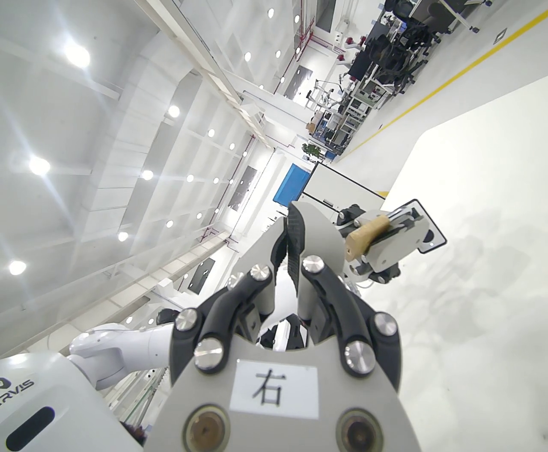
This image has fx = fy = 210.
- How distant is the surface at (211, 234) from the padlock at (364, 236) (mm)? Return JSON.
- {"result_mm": 6722}
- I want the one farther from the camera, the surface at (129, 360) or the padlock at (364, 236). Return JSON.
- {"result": "surface at (129, 360)"}
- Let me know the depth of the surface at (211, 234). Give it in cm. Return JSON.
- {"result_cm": 650.5}
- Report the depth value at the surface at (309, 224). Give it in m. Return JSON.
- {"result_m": 0.102}
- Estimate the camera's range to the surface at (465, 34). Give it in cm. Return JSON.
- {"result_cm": 218.5}
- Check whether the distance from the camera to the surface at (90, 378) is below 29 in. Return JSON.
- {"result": true}
